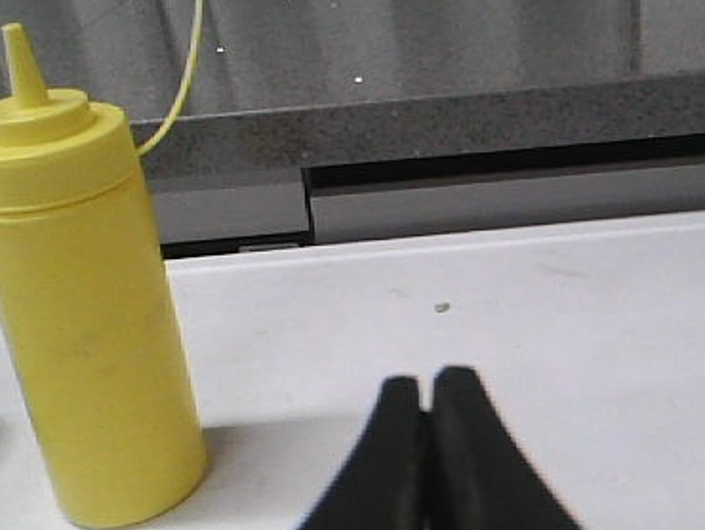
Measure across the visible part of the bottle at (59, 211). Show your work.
True size: about 20.4 cm
Edge pixels: (4, 26), (151, 517)
Size in pixels = sqrt((151 - 4)^2 + (517 - 26)^2) = 513 px
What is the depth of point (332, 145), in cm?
57.7
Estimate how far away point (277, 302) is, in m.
0.549
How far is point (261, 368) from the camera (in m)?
0.487
